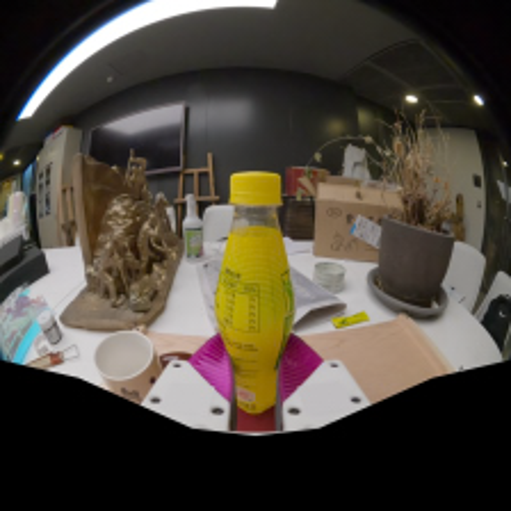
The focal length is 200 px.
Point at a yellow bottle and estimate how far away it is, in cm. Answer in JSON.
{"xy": [254, 302], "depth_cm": 9.8}
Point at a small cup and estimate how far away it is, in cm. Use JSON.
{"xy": [128, 363], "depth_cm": 19.6}
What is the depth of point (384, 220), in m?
0.403
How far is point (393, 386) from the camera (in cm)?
19.1
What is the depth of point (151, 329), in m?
0.338
